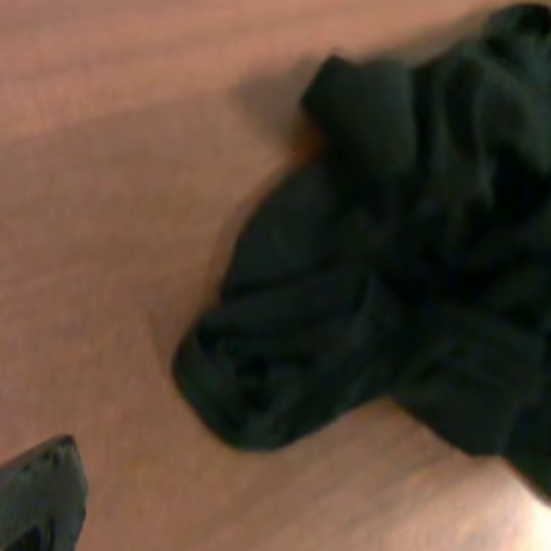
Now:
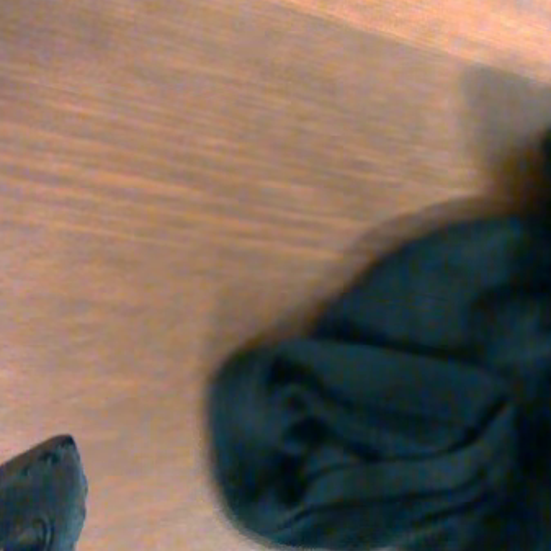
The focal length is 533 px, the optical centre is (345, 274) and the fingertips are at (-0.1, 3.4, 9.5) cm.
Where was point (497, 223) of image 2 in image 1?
[304, 173]
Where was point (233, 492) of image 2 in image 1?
[227, 433]
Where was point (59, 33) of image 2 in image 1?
out of view
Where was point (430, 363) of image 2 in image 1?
[307, 280]
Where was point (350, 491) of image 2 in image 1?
[304, 387]
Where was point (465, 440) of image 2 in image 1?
[353, 312]
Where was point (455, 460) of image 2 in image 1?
[356, 327]
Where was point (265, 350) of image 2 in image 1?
[194, 332]
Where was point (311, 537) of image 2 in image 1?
[295, 431]
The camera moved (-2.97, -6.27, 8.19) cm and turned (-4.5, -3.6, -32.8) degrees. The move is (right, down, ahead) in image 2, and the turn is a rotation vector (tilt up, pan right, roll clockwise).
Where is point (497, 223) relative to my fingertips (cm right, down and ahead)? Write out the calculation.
Match in image 1: (304, 173)
Lens distortion: small
With the camera's turn undone = (304, 173) rotated by (4.5, 3.6, 32.8) degrees = (410, 134)
Parallax in y = 134 - 223 = -89 px
Pixels from centre = 134 - 274 = -140 px
Depth = (focal length * move down - pixels from centre * move ahead) / parallax = (533 * (-6.27) - (-140) * 8.19) / (-89) = (-3341.91 - (-1146.6)) / (-89) = -2195.31 / (-89) = 24.7 cm
Right of the camera = (x - centre x) * depth / focal length = (497 - 345) * 24.7 / 533 = 7.0 cm
Down from the camera = (y - centre y) * depth / focal length = (223 - 274) * 24.7 / 533 = -2.4 cm
From the fingertips = (right, down, depth) - fingertips = (7.0, -2.4, 24.7) - (-0.1, 3.4, 9.5) = (7.1, -5.8, 15.2) cm
Would closing now pinch that exact spot? no
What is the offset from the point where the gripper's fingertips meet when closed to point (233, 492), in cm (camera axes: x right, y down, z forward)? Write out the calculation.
Match in image 1: (227, 433)
Lens distortion: small
With the camera's turn undone = (227, 433) rotated by (4.5, 3.6, 32.8) degrees = (208, 312)
Parallax in y = 312 - 492 = -180 px
Pixels from centre = 312 - 274 = 38 px
Depth = (focal length * move down - pixels from centre * move ahead) / parallax = (533 * (-6.27) - 38 * 8.19) / (-180) = (-3341.91 - 311.22) / (-180) = -3653.13 / (-180) = 20.3 cm
Right of the camera = (x - centre x) * depth / focal length = (233 - 345) * 20.3 / 533 = -4.3 cm
Down from the camera = (y - centre y) * depth / focal length = (492 - 274) * 20.3 / 533 = 8.3 cm
From the fingertips = (right, down, depth) - fingertips = (-4.3, 8.3, 20.3) - (-0.1, 3.4, 9.5) = (-4.2, 4.9, 10.8) cm
Would closing now pinch that exact spot? no
